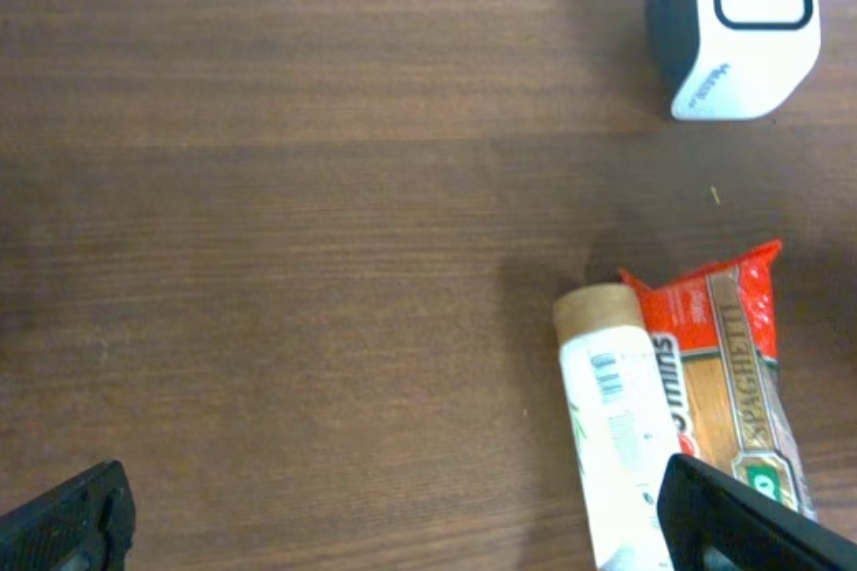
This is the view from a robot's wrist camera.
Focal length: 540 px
the white tube at pixel (626, 444) lateral displacement from the gripper axis:
Right by 0.12 m
finger-to-red-orange pack at pixel (707, 312) gap:
0.26 m
fingers to the white tube at pixel (626, 444) forward along the gripper's pointing direction:
0.14 m
